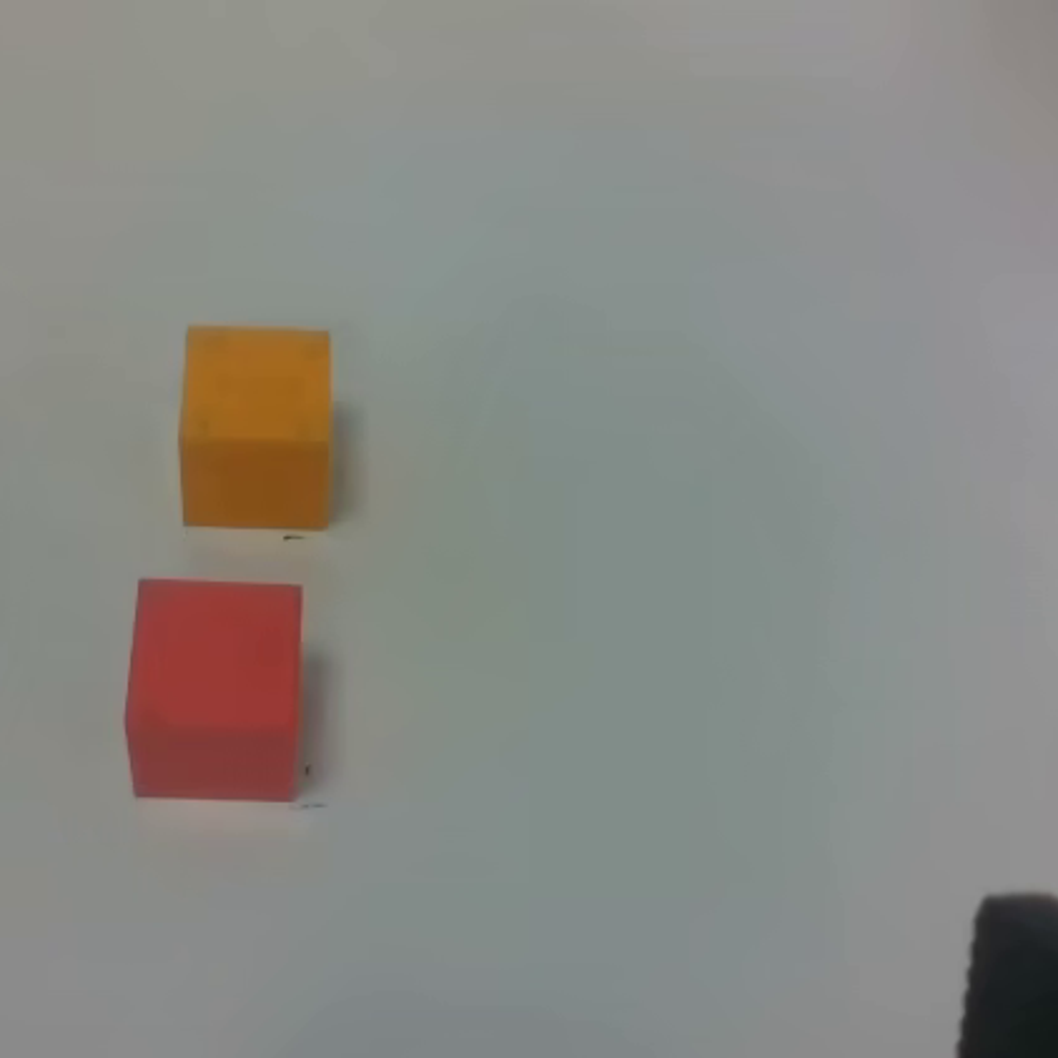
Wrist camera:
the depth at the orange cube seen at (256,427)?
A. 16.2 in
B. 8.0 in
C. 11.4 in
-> A
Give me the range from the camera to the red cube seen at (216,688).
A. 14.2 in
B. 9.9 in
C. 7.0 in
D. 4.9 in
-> A
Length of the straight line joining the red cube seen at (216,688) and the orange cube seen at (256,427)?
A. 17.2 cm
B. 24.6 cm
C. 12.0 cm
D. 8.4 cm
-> D
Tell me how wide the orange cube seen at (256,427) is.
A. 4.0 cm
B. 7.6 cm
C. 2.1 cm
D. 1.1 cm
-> A
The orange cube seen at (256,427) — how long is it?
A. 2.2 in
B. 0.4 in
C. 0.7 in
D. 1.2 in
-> A
